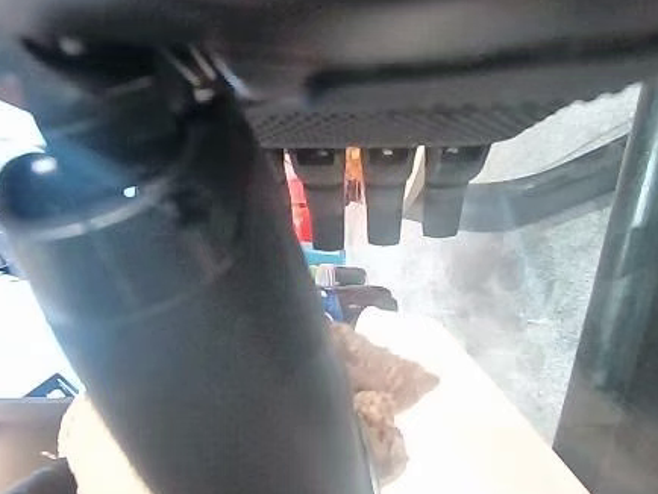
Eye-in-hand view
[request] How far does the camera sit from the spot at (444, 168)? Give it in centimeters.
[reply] 12.0
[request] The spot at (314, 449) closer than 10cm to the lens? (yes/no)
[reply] Yes.
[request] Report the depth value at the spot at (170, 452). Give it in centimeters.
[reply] 6.8
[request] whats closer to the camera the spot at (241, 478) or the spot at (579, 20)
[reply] spot at (579, 20)
